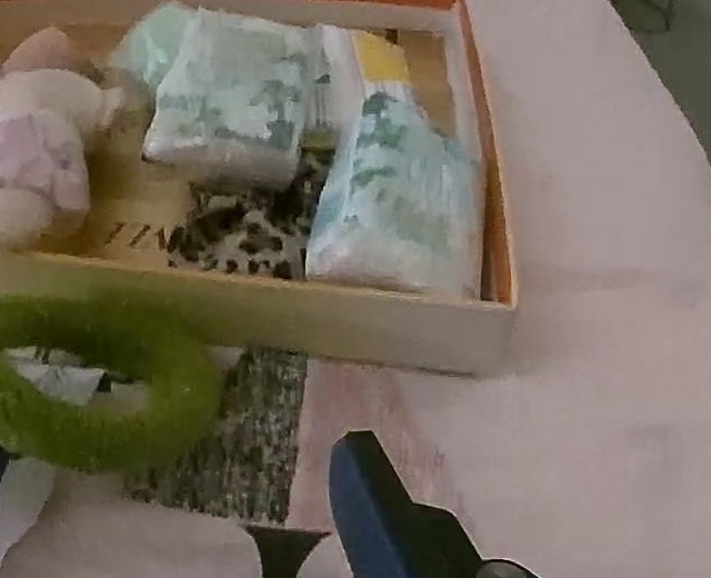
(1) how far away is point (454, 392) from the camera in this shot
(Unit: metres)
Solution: about 0.215 m
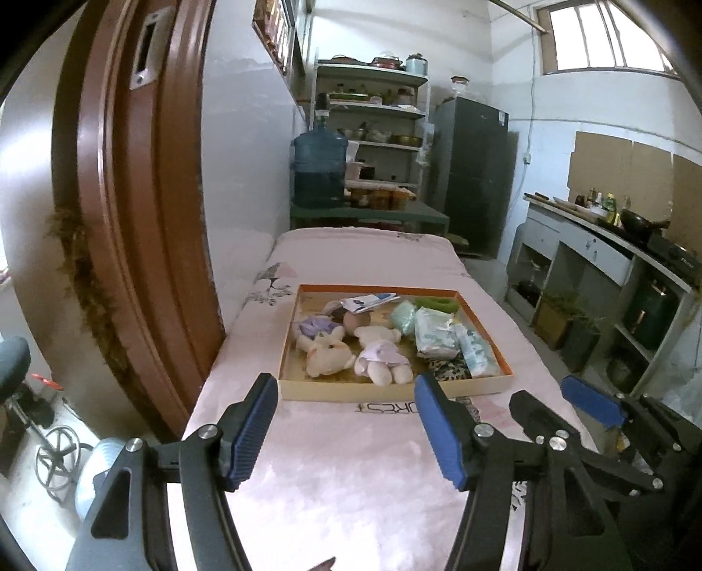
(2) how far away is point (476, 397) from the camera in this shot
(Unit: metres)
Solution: about 0.311 m
